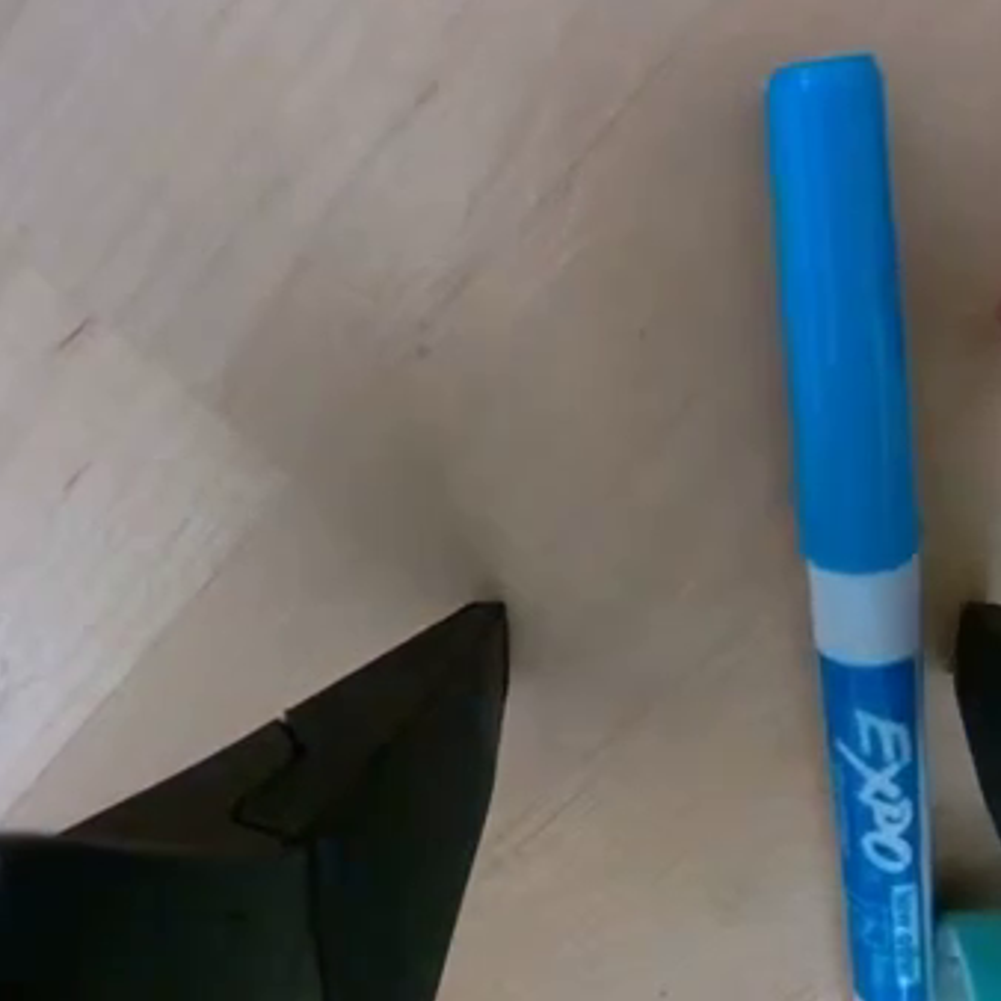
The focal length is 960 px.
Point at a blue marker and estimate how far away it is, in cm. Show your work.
Pixel: (836, 262)
Edge pixels: (802, 535), (920, 526)
Apparent size = √((920 - 802)² + (535 - 526)²) = 118 px
Real size ≈ 1.1 cm
Distance from the camera = focal length × real size / apparent size = 960 × 1.1 / 118 = 8.9 cm
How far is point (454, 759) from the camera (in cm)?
8.5
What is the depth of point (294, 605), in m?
0.104
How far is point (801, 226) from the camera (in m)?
0.082
